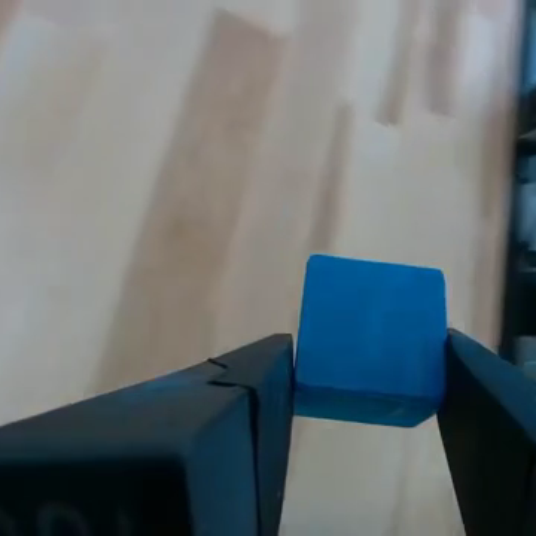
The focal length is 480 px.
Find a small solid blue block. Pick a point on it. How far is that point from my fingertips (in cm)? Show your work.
Where the fingertips would meet: at (359, 357), depth ≈ 11.0 cm
Small solid blue block: at (371, 343), depth ≈ 9.2 cm
Forward = object depth - fingertip depth = 9.2 - 11.0 = -1.8 cm
Right of the fingertips ≈ 0.1 cm
Down from the fingertips ≈ -0.6 cm
Distance = √(forward² + right² + down²) = √((-1.8)² + 0.1² + (-0.6)²) = 1.9 cm
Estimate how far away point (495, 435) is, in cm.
7.2
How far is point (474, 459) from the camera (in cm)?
8.0
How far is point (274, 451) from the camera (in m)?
0.08
